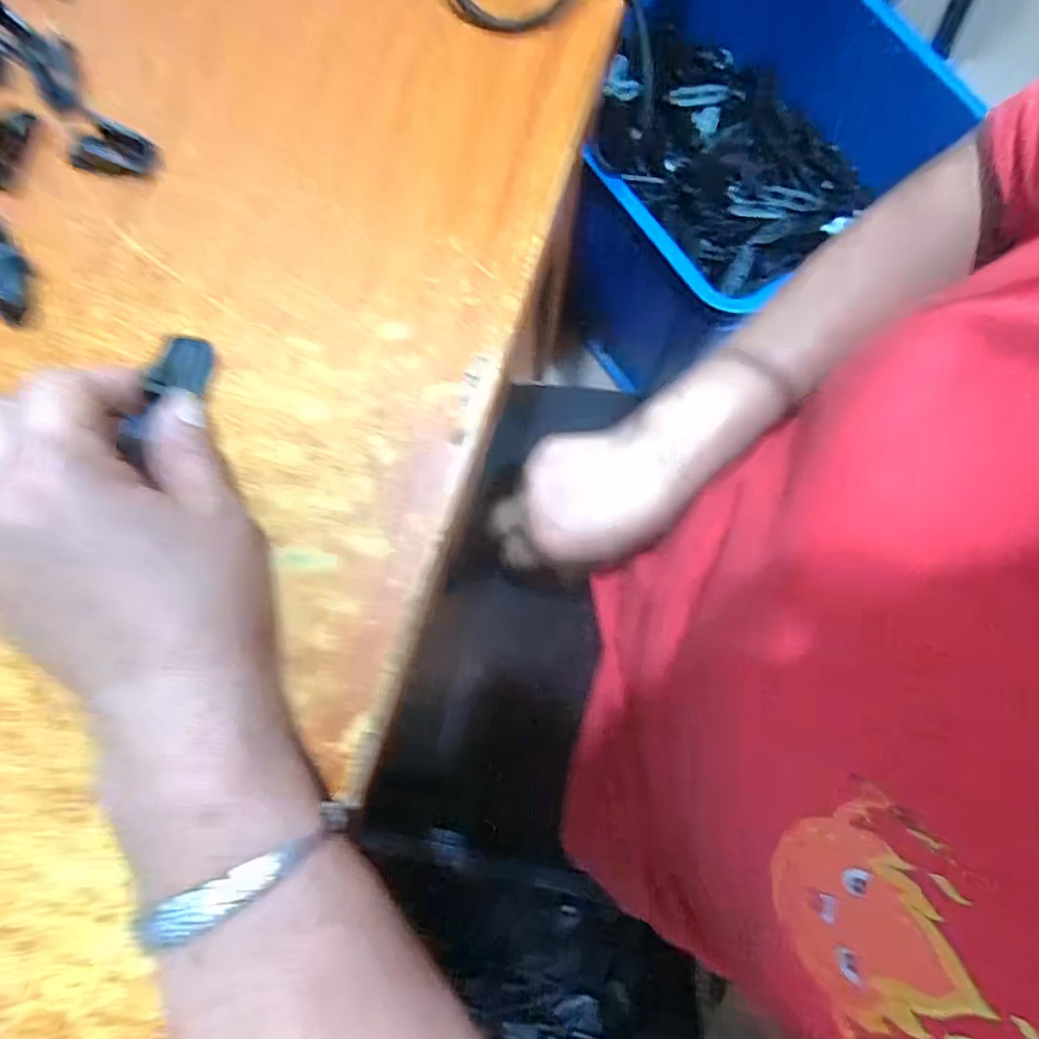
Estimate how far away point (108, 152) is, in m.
0.268
